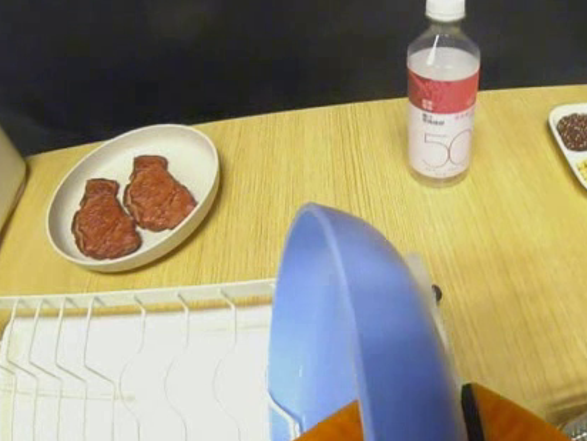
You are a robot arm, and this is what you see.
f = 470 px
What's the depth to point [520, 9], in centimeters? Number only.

47.1

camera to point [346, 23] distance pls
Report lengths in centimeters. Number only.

52.0

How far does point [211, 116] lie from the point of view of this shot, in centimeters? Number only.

65.0

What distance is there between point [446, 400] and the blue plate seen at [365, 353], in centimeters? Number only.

2.2

